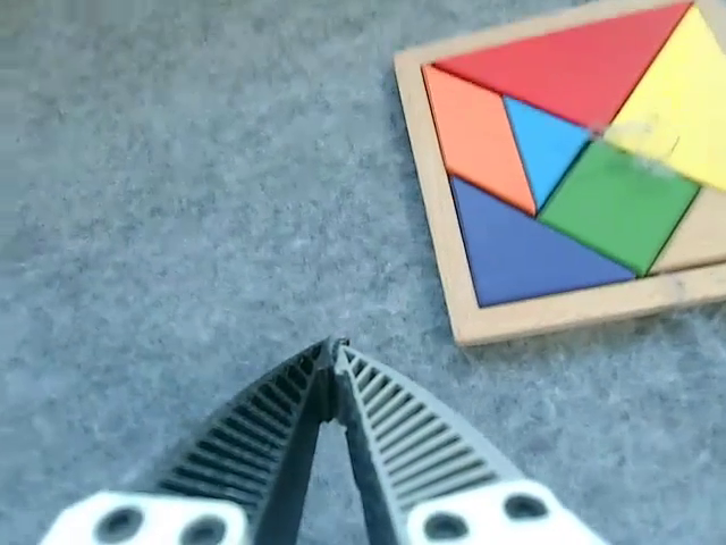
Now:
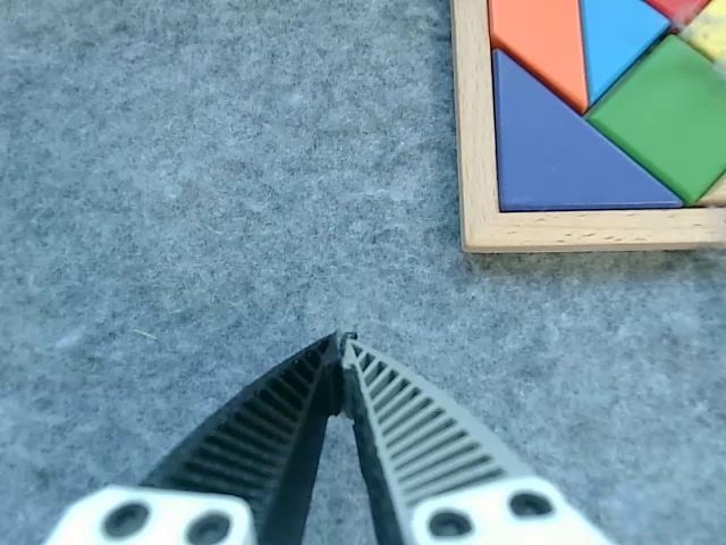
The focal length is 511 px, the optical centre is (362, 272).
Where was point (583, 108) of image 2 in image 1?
[533, 212]
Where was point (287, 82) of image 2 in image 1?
[290, 231]
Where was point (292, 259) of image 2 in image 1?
hidden
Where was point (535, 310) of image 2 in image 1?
[531, 389]
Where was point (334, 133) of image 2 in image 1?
[333, 265]
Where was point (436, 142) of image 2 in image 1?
[418, 259]
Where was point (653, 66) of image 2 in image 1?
[584, 168]
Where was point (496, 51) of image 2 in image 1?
[452, 179]
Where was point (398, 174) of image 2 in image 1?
[391, 289]
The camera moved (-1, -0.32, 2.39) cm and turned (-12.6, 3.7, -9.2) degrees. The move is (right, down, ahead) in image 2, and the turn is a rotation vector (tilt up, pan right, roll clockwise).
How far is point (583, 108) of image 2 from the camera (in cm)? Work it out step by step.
Match in image 1: (533, 212)
Lens distortion: small
Corrected for the turn = (533, 212) rotated by (12.6, -3.7, 9.2) degrees = (521, 123)
Shift in x = 521 − 583 = -62 px
Pixels from centre = 521 − 362 = 159 px
Depth = (focal length × move right − pixels from centre × move ahead) ÷ shift = (511 × (-1) − 159 × 2.39) ÷ (-62) = (-511 − 380.01) ÷ (-62) = -891.01 ÷ (-62) = 14.4 cm
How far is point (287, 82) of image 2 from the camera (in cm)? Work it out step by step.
Match in image 1: (290, 231)
Lens distortion: small
Corrected for the turn = (290, 231) rotated by (12.6, -3.7, 9.2) degrees = (269, 99)
Shift in x = 269 − 287 = -18 px
Pixels from centre = 269 − 362 = -93 px
Depth = (focal length × move right − pixels from centre × move ahead) ÷ shift = (511 × (-1) − (-93) × 2.39) ÷ (-18) = (-511 − (-222.27)) ÷ (-18) = -288.73 ÷ (-18) = 16.0 cm
